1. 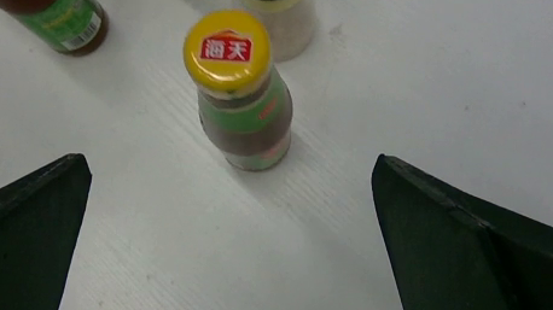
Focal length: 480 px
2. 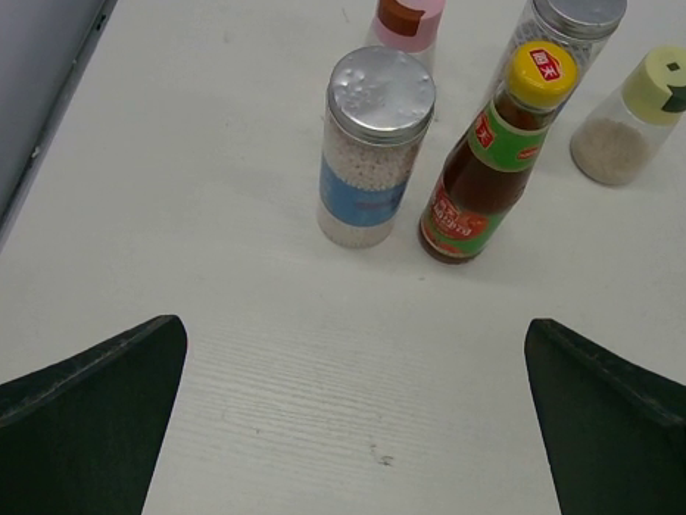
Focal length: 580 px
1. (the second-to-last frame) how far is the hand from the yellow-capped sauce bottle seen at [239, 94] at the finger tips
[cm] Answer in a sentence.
The yellow-capped sauce bottle seen at [239, 94] lies roughly 3.9 centimeters from the fingertips.
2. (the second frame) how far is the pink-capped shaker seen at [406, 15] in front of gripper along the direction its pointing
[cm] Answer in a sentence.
The pink-capped shaker seen at [406, 15] lies ahead of the gripper tips, along the gripper axis, by 28.5 centimeters.
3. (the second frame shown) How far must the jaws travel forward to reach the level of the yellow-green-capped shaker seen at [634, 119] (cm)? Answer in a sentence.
The along-axis distance from the fingertips to the yellow-green-capped shaker seen at [634, 119] works out to 26.0 centimeters.
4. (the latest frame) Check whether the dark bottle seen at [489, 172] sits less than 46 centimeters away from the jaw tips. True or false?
true
